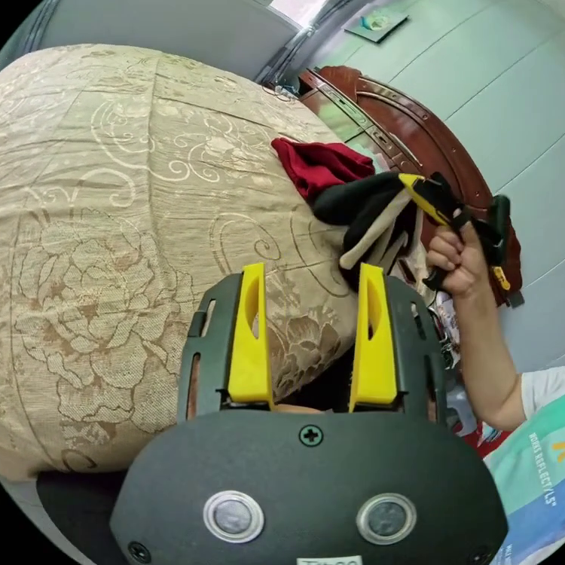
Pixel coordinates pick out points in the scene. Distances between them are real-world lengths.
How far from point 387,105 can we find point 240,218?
5.241ft

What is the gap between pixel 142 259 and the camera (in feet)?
0.939

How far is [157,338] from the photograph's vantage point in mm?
250

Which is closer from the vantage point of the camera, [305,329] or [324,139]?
[305,329]

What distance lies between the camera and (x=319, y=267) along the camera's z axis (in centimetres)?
51.4

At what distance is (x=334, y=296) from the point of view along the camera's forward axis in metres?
0.479

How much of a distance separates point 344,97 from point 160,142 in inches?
61.29

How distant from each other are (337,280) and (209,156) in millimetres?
476

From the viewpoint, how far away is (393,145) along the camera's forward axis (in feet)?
3.376

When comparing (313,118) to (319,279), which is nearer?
(319,279)

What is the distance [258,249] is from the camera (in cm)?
43.1

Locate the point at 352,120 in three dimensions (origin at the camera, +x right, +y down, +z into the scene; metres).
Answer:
(0.465, -1.156, 1.183)

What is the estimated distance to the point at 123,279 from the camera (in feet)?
0.854

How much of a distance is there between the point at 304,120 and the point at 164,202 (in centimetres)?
136.0

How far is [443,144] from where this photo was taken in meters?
0.897

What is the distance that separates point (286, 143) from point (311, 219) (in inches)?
13.84

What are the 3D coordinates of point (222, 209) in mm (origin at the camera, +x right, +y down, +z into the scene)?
(-133, -156, 436)

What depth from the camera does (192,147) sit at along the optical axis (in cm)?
47.8

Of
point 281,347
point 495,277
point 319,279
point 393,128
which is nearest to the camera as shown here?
point 281,347

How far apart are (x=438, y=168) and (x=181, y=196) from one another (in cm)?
140.2

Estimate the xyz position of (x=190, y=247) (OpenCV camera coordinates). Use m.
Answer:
(-0.160, -0.058, 0.350)

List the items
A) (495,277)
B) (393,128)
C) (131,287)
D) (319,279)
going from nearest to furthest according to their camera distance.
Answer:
(131,287) → (319,279) → (495,277) → (393,128)

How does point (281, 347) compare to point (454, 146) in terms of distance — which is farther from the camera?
point (454, 146)
